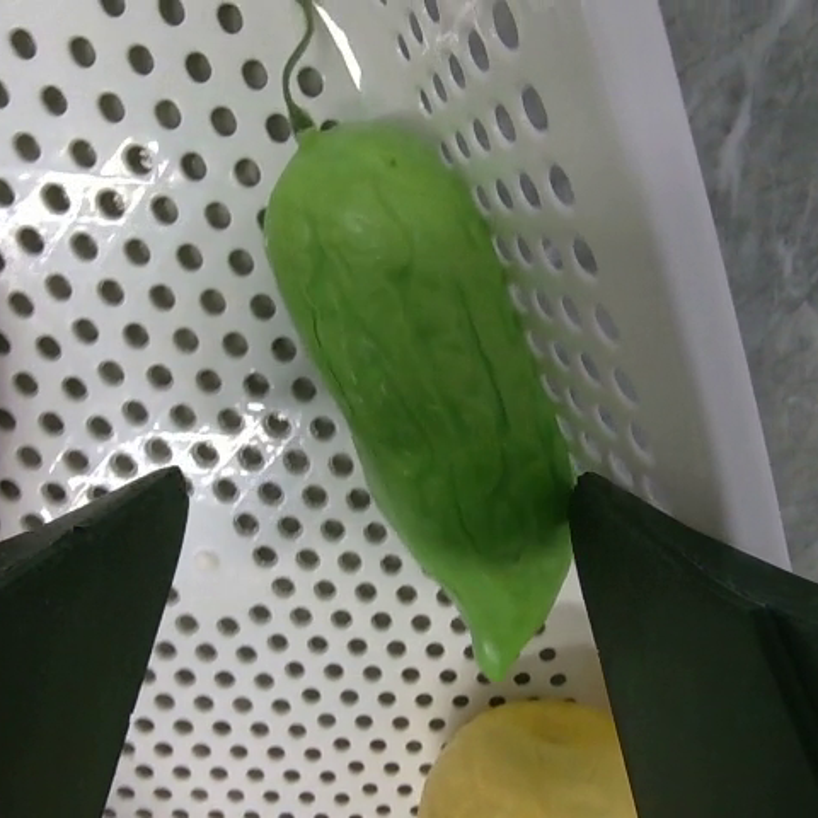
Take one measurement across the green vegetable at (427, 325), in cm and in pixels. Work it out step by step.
Physical span ≈ 4.1 cm
Endpoints: (323, 374), (505, 290)
Span in pixels = √((505 - 323)² + (374 - 290)²) = 200 px
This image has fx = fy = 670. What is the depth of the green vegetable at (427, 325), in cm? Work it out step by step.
Depth = focal length × physical span / span in pixels = 670 × 4.1 / 200 = 13.7 cm
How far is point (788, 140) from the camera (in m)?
0.16
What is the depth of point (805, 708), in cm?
6.1
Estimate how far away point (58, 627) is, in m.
0.10
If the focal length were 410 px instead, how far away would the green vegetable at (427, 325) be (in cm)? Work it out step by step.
Depth = focal length × physical span / span in pixels = 410 × 4.1 / 200 = 8.4 cm
